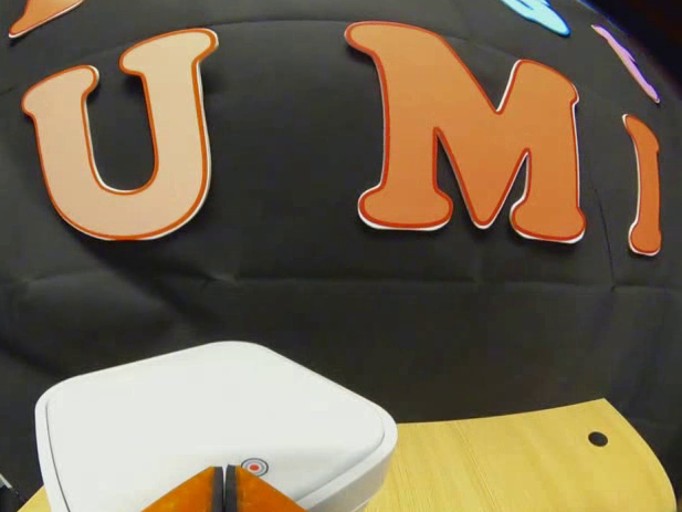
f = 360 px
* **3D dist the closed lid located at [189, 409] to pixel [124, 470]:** 7.0cm
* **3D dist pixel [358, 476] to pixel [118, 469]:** 12.8cm
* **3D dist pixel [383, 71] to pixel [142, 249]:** 42.6cm
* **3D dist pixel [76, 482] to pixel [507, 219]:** 53.4cm
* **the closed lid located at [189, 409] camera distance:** 18.6cm
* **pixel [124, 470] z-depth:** 11.7cm
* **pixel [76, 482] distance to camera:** 9.7cm
